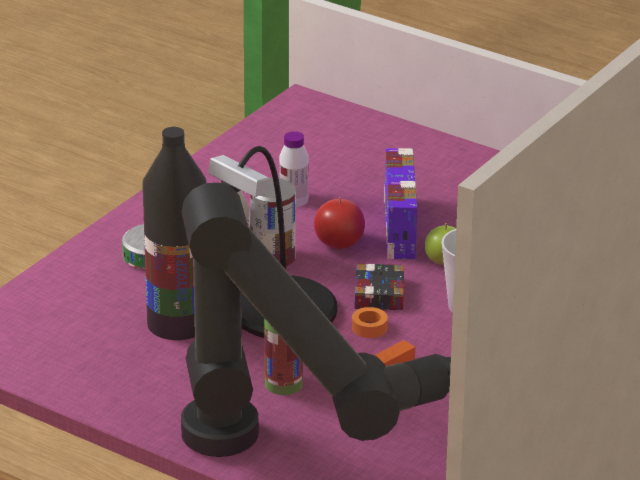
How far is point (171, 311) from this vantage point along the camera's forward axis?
3552 millimetres

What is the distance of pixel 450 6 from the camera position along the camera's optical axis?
20.251ft

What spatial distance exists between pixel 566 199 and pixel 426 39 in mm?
1018

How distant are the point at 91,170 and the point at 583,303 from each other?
2.446 meters

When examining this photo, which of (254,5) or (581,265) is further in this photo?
(254,5)

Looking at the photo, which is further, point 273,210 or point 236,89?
point 236,89

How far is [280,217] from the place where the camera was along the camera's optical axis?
3.546 metres

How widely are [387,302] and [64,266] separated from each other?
19.09 inches

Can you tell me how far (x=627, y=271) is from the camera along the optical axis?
3.290 metres

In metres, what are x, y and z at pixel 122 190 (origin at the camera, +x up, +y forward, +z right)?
(0.105, 5.418, -0.420)

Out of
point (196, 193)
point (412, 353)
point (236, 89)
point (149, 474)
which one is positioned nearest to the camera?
point (196, 193)

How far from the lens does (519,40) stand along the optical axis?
6022 mm

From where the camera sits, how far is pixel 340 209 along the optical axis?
3.751 metres

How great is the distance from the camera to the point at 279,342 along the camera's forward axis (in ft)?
11.225

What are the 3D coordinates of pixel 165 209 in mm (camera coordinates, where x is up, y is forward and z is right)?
(42, 3466, -210)

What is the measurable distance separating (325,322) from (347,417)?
0.404ft

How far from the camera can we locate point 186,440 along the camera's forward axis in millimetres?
3356
